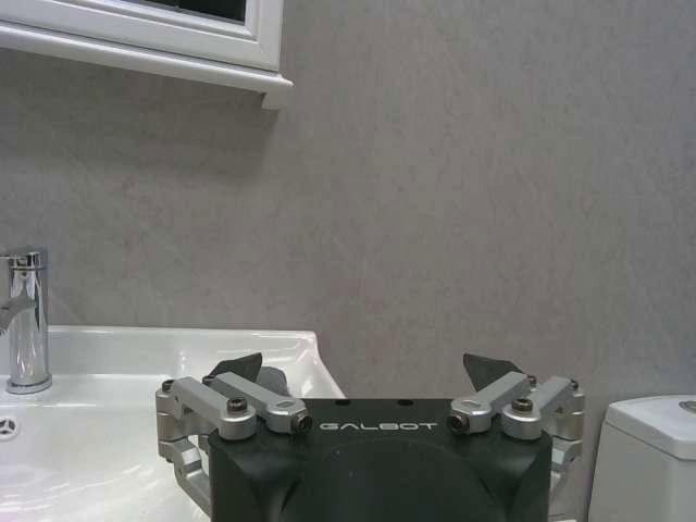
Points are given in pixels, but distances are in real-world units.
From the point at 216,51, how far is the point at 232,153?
164 mm

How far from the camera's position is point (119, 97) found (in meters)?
0.628

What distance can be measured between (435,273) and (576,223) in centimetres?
33.9

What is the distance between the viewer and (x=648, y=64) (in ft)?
2.932

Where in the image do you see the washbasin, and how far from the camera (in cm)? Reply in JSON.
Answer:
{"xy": [174, 347], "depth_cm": 66.3}

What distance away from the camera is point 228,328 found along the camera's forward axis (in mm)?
710

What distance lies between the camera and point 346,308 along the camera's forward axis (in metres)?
0.764

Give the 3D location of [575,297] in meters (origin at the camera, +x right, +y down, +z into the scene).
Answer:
(0.495, 0.071, 0.902)

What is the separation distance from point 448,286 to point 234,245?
0.404m

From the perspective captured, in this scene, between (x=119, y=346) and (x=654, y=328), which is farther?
(x=654, y=328)

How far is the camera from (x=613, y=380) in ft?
3.134

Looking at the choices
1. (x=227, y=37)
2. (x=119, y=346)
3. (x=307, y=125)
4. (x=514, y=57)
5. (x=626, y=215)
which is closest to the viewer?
(x=227, y=37)

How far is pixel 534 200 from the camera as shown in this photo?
0.849 metres

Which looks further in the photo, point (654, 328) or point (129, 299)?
point (654, 328)

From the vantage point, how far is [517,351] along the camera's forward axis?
87.5 cm

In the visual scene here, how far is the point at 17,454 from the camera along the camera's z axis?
1.708 feet

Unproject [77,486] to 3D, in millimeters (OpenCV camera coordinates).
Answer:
(-327, 274, 519)

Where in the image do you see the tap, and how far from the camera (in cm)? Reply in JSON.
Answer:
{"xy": [25, 320], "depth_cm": 54.9}

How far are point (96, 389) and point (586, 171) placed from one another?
97.1 centimetres
